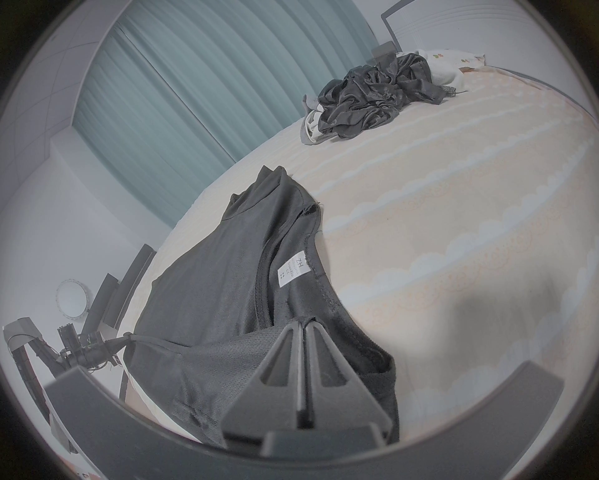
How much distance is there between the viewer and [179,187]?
1.665 m

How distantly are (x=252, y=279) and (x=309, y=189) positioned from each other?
0.151 metres

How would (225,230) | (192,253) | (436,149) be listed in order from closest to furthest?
(436,149) < (225,230) < (192,253)

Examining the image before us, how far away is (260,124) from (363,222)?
157.3 cm

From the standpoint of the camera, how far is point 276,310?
0.126 meters

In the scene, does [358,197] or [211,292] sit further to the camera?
[211,292]

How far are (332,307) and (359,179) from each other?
5.94 inches

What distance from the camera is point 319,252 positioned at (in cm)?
14.9

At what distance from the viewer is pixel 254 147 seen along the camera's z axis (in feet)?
4.605

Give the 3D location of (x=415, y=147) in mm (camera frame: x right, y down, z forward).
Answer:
(150, -119, 163)

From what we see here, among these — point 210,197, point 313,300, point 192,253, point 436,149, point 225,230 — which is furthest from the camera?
point 210,197

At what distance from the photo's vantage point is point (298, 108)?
1.165 metres

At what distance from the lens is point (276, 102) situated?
1.122 metres

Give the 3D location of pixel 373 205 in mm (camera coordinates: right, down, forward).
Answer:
(72, -33, 147)

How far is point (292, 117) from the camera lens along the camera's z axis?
1219 millimetres

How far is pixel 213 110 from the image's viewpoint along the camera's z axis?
3.663 ft

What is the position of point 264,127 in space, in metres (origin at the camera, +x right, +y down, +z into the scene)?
(-0.321, -1.032, 1.271)

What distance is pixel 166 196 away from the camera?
1.728 m

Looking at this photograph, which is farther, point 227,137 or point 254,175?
point 227,137

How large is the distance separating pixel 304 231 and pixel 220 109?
1666mm

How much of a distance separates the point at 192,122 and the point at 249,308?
1.856 metres

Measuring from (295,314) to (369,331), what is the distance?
0.053 metres

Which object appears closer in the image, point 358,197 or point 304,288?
point 304,288
